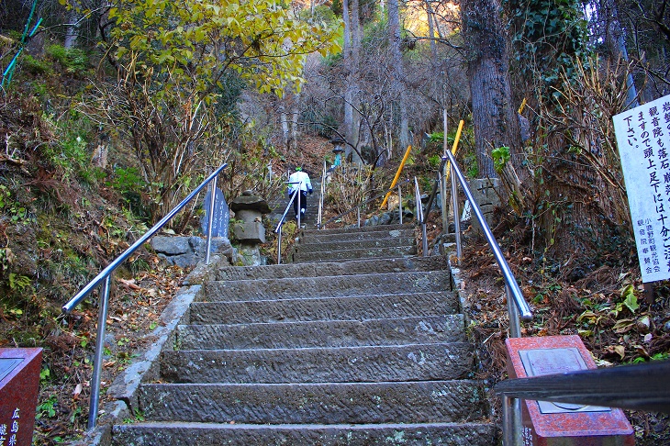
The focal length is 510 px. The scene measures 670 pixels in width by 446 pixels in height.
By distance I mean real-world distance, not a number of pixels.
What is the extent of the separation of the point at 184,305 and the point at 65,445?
143cm

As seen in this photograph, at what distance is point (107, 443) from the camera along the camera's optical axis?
2.65m

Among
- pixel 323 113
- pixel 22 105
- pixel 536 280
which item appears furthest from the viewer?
pixel 323 113

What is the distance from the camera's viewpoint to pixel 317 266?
4637 millimetres

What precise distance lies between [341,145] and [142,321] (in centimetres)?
1928

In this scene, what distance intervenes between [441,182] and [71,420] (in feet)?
13.9

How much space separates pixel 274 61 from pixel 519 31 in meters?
2.88

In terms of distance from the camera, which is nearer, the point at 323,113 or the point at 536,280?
the point at 536,280

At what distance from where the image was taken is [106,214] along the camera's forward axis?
4.58 meters

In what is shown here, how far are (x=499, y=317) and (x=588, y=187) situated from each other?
1295mm

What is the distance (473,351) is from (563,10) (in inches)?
122

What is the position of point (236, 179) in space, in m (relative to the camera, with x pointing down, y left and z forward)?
(-0.65, 1.46, 7.52)

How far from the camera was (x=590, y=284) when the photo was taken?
10.8 ft

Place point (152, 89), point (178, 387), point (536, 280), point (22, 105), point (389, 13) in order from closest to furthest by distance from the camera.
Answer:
point (178, 387), point (536, 280), point (22, 105), point (152, 89), point (389, 13)

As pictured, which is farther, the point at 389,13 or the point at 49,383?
the point at 389,13

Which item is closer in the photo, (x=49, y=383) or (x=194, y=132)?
(x=49, y=383)

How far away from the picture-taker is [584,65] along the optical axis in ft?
13.6

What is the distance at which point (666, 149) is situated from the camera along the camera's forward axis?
106 inches

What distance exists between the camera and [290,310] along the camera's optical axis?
3.76 m

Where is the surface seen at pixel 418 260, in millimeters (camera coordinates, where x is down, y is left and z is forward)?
(340, -759, 4637)

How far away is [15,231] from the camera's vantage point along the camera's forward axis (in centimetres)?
358

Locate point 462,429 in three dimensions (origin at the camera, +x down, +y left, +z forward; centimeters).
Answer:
(100, -61, 245)

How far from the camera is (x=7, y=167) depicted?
389 cm
